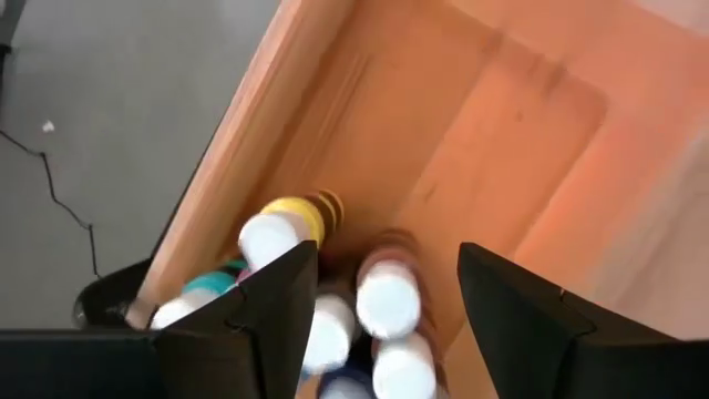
Please tell me the depth of the spot at column 183, row 59 as seen from the camera. Report lengths in centimeters. Round it.
Answer:
~113 cm
Please tell me the depth of the spot at column 338, row 195 as seen from the camera. Report lengths in centimeters. Round it.
Answer:
~24 cm
Please tell me the depth of the spot at column 42, row 268 as seen from the camera. Report lengths in centimeters. Round it.
Answer:
~129 cm
Please tell me the depth of the spot at column 691, row 269 as seen from the camera. Report lengths in centimeters. Round it.
Answer:
~22 cm
Please tell me the depth of the spot at column 400, row 328 as seen from the camera. Report lengths in centimeters. Round it.
Answer:
~14 cm
Please tell me the depth of the spot at column 184, row 41 as seen from the camera. Report lengths in centimeters. Round it.
Answer:
~112 cm
Where along the depth axis is the spot at column 627, row 159, counting from the camera (centimeters)? Round it.
Answer:
~22 cm
Roughly how far is the spot at column 400, row 328 from the spot at column 691, row 269 in the actual scene (centimeters)? Round it.
Answer:
~20 cm
